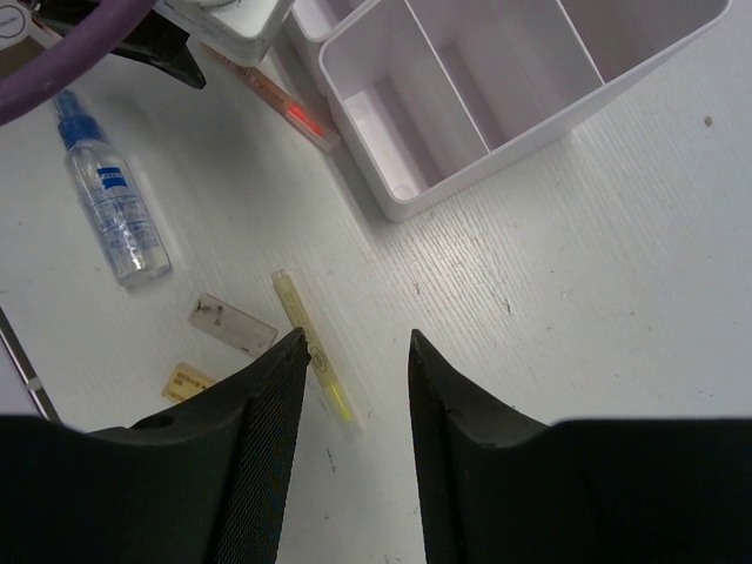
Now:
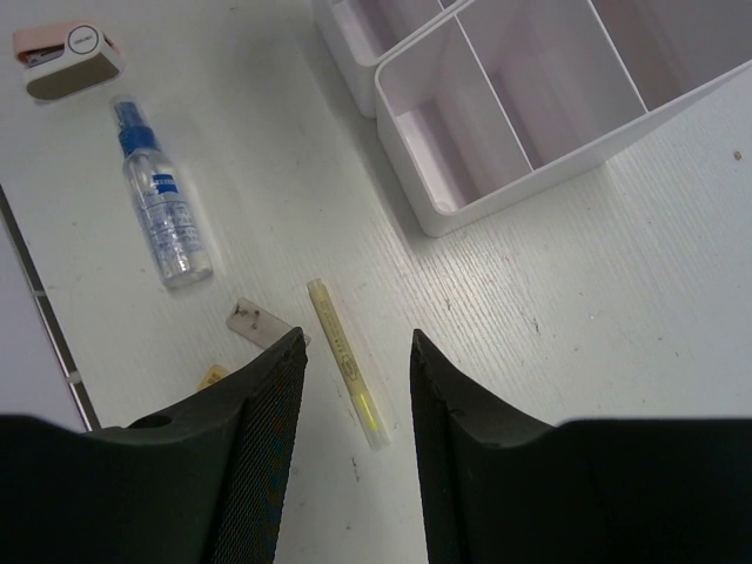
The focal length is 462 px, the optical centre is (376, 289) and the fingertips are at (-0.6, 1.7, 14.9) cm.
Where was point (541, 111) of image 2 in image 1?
[501, 83]
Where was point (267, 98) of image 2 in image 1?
[216, 79]
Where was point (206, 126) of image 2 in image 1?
[153, 112]
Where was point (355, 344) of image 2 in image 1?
[324, 334]
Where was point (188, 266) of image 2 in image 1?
[144, 263]
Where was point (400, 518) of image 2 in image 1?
[377, 507]
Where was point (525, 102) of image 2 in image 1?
[485, 74]
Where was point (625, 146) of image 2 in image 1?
[592, 113]
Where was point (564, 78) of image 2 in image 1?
[521, 47]
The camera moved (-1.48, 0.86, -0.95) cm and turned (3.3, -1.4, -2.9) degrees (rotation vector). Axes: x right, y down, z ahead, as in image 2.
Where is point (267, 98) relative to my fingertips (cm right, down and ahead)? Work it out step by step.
In image 1: (216, 79)
Lens distortion: small
Corrected for the turn = (216, 79) rotated by (-3.3, 1.4, 2.9) degrees = (242, 105)
Disparity in x = 242 - 267 = -25 px
Pixels from centre = 242 - 376 = -134 px
Depth = (focal length * move right - pixels from centre * move ahead) / disparity = (462 * (-1.48) - (-134) * (-0.95)) / (-25) = (-683.76 - 127.3) / (-25) = -811.06 / (-25) = 32.4 cm
Right of the camera = (x - centre x) * depth / focal length = (267 - 376) * 32.4 / 462 = -7.6 cm
Down from the camera = (y - centre y) * depth / focal length = (98 - 289) * 32.4 / 462 = -13.4 cm
Offset = (right, down, depth) - fingertips = (-7.6, -13.4, 32.4) - (-0.6, 1.7, 14.9) = (-7.0, -15.1, 17.5) cm
Between the fingers? no
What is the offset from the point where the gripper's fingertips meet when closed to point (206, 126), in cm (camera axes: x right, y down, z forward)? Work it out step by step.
In image 1: (153, 112)
Lens distortion: small
Corrected for the turn = (153, 112) rotated by (-3.3, 1.4, 2.9) degrees = (179, 133)
Disparity in x = 179 - 206 = -27 px
Pixels from centre = 179 - 376 = -197 px
Depth = (focal length * move right - pixels from centre * move ahead) / disparity = (462 * (-1.48) - (-197) * (-0.95)) / (-27) = (-683.76 - 187.15) / (-27) = -870.91 / (-27) = 32.3 cm
Right of the camera ≈ -12.0 cm
Down from the camera ≈ -11.5 cm
Offset = (right, down, depth) - fingertips = (-12.0, -11.5, 32.3) - (-0.6, 1.7, 14.9) = (-11.4, -13.2, 17.4) cm
Between the fingers? no
